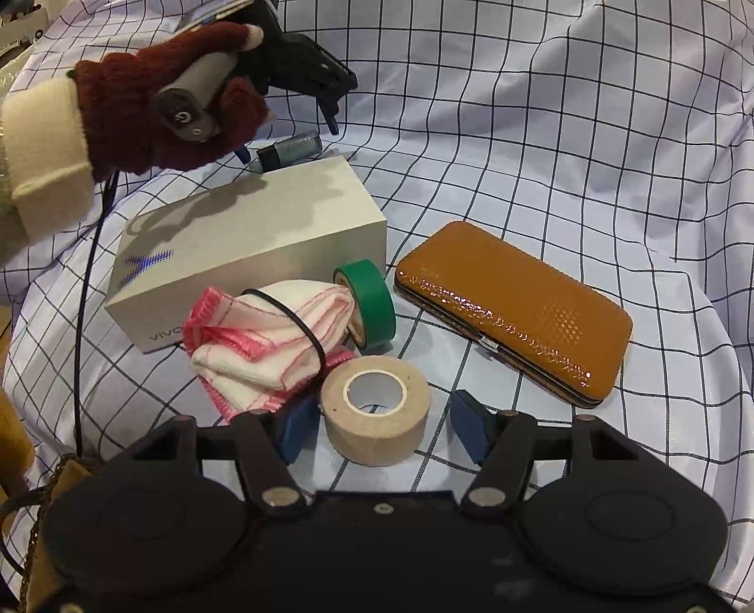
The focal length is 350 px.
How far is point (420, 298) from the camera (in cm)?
21.3
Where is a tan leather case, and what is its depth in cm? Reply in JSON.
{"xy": [540, 320], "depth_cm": 18.8}
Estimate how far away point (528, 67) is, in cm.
24.8
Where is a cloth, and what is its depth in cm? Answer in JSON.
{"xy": [252, 358], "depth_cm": 13.8}
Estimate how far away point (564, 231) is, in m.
0.273
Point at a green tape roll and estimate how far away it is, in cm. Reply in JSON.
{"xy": [372, 320], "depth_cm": 17.3}
